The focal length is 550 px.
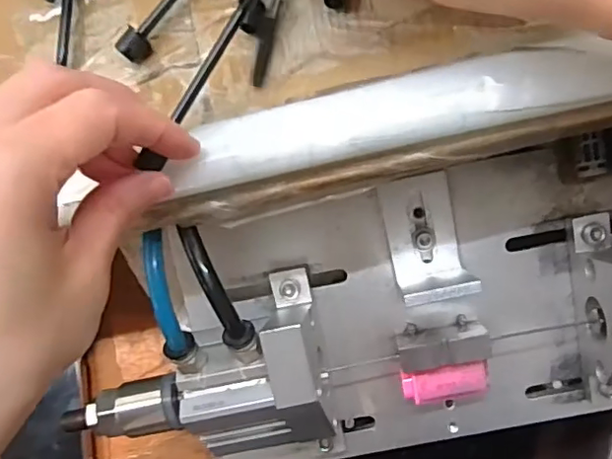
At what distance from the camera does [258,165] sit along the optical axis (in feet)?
0.751

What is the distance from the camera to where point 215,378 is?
26.6 cm

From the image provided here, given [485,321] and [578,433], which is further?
[578,433]

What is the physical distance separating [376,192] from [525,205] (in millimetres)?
84

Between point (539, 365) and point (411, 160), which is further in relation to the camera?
point (539, 365)

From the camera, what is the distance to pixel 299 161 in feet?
0.748

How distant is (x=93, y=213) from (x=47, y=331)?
1.92 inches

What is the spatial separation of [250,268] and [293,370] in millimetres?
81

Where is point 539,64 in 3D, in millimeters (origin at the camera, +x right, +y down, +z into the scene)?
(91, -62, 212)

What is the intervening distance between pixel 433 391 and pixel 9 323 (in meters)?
0.203

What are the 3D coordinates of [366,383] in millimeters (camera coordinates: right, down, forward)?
(37, 91, 317)

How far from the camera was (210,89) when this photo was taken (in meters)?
0.254

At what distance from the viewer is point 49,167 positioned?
0.581ft

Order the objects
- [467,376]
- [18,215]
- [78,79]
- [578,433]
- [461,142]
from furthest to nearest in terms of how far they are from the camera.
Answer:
[578,433]
[467,376]
[461,142]
[78,79]
[18,215]

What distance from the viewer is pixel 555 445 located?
0.520 meters

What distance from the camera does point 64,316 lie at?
18.3 cm

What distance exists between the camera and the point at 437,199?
301 millimetres

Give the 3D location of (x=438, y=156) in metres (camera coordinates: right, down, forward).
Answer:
(0.056, -0.029, 0.229)

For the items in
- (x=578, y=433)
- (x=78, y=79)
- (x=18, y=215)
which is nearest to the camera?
(x=18, y=215)

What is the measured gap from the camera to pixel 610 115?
0.714 ft

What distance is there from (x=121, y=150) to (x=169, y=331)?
0.078 metres

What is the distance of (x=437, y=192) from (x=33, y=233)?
0.196 meters

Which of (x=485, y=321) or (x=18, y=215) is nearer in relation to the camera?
(x=18, y=215)
